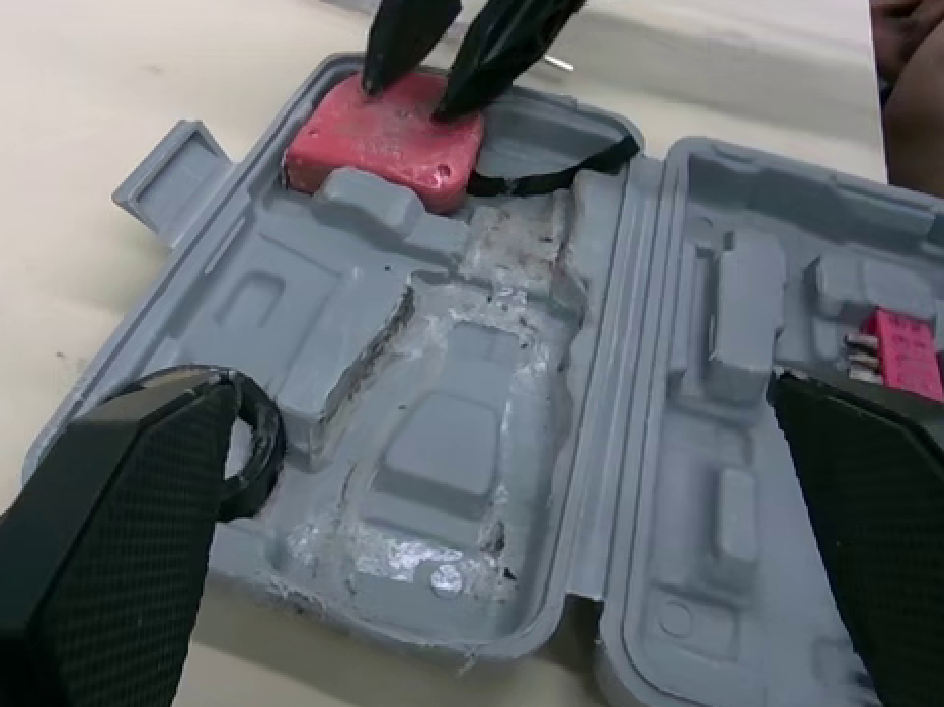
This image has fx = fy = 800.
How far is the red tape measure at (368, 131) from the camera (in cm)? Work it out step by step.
Physical span ≈ 5.7 cm
Opposite edges: (307, 122), (479, 149)
Apparent span = √((479 − 307)² + (149 − 122)²) = 174 px
Depth = focal length × physical span / apparent span = 800 × 5.7 / 174 = 26.2 cm
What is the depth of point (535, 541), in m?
0.18
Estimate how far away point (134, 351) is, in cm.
19.7
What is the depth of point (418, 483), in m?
0.19
